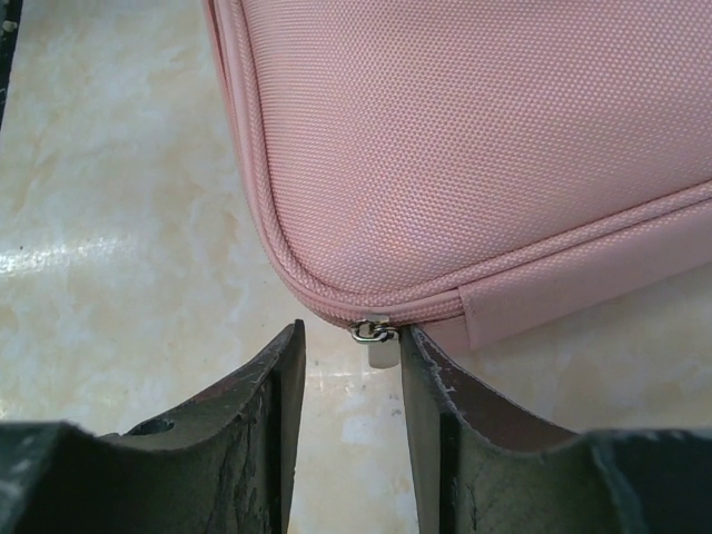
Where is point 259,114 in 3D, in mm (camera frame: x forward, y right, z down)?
(163, -32, -51)

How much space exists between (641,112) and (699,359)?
0.402 feet

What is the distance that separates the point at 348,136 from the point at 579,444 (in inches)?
4.77

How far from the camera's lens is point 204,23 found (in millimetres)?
315

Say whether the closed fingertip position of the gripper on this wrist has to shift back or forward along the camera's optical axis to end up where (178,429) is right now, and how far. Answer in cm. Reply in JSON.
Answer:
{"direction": "back", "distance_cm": 7.8}

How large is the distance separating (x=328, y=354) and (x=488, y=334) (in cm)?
9.4

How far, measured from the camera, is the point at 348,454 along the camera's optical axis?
218mm

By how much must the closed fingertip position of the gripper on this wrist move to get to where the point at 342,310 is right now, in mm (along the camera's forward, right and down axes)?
(-8, -3, -9)

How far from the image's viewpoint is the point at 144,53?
0.322 meters

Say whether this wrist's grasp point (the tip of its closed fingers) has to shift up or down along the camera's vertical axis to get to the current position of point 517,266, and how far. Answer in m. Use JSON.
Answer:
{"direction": "up", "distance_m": 0.022}

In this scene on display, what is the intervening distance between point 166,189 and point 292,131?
16.1 cm

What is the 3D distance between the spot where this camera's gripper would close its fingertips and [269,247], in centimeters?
3.8

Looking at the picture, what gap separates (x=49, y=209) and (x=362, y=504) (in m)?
0.260

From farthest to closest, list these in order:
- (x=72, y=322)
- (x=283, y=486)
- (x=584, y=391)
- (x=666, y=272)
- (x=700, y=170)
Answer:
(x=72, y=322), (x=584, y=391), (x=666, y=272), (x=700, y=170), (x=283, y=486)

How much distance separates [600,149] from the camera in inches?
4.99

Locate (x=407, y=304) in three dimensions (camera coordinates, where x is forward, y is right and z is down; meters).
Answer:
(0.138, 0.015, 0.011)

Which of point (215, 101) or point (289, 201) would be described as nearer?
point (289, 201)

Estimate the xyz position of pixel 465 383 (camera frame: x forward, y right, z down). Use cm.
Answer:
(9.7, 2.2, 2.3)

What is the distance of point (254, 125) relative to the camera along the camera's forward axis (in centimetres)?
16.1

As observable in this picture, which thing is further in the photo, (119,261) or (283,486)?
(119,261)

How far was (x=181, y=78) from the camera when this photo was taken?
30.7cm

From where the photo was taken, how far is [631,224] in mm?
130

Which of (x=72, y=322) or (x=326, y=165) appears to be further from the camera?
(x=72, y=322)

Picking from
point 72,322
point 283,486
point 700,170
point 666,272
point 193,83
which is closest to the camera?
point 283,486

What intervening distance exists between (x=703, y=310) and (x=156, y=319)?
0.264m

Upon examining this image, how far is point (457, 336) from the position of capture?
6.24 inches

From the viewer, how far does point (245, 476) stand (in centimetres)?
6.9
